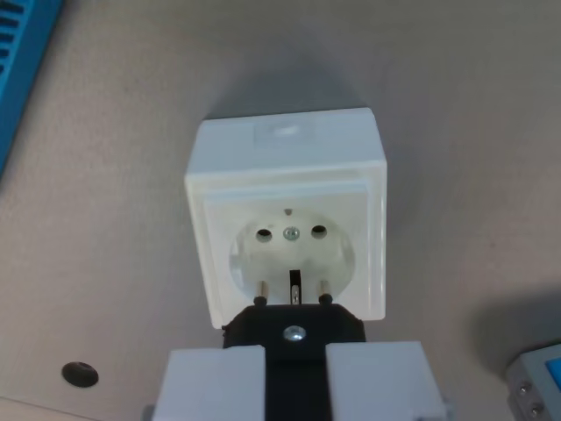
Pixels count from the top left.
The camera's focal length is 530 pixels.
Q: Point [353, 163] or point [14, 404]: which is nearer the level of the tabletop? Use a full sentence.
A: Of point [353, 163] and point [14, 404], point [14, 404] is lower.
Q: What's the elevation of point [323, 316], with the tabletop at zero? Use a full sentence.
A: Measured up from the tabletop, point [323, 316] is at 9.4 centimeters.
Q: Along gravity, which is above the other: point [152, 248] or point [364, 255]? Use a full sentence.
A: The one that's higher is point [364, 255].
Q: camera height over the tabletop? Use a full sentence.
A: The camera is 18.8 centimeters above the tabletop.
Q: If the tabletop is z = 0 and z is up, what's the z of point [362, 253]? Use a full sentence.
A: Relative to the tabletop, the height of point [362, 253] is 5.0 centimeters.
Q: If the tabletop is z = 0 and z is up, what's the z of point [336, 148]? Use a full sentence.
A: Relative to the tabletop, the height of point [336, 148] is 3.3 centimeters.
